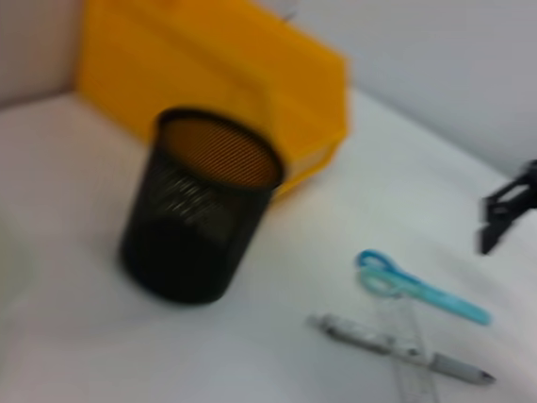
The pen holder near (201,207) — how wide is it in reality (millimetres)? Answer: 74 mm
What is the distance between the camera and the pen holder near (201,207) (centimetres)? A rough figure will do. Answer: 32 cm
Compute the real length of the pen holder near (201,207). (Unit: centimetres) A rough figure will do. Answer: 12 cm
